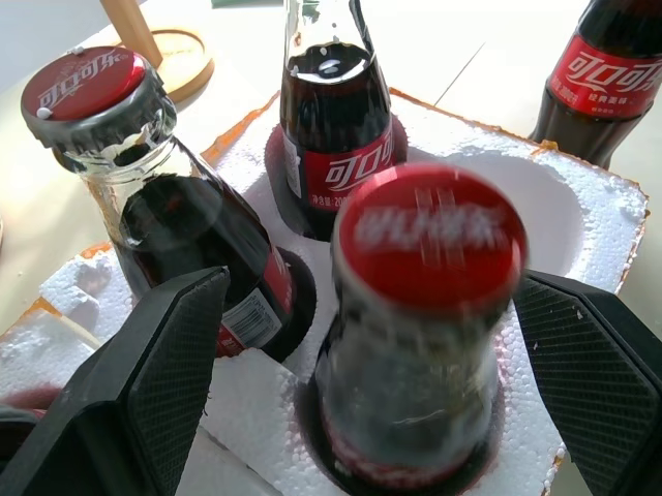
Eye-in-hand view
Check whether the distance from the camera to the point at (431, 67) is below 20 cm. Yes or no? No
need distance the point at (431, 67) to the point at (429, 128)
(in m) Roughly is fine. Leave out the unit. 0.22
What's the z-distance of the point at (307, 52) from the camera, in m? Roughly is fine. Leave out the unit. 0.14
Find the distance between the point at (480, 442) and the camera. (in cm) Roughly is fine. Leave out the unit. 12
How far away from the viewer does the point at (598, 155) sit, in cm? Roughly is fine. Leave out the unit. 23
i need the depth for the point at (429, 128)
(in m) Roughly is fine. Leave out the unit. 0.19
